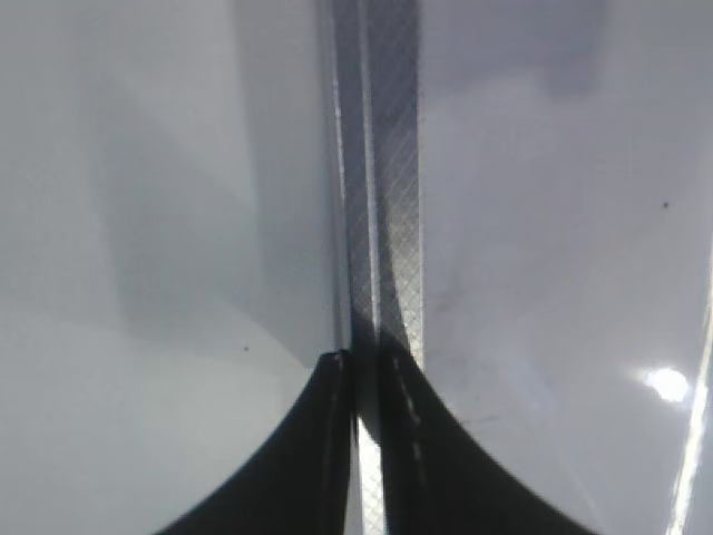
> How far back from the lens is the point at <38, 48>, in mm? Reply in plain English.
The point at <38, 48> sits about 90 millimetres away.
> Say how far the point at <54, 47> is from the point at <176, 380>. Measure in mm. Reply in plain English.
approx 65 millimetres
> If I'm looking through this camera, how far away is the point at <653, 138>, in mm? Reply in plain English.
It's about 106 millimetres away.
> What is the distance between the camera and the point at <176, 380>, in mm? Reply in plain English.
It's 113 millimetres away.
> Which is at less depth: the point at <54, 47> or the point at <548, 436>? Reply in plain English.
The point at <54, 47>.
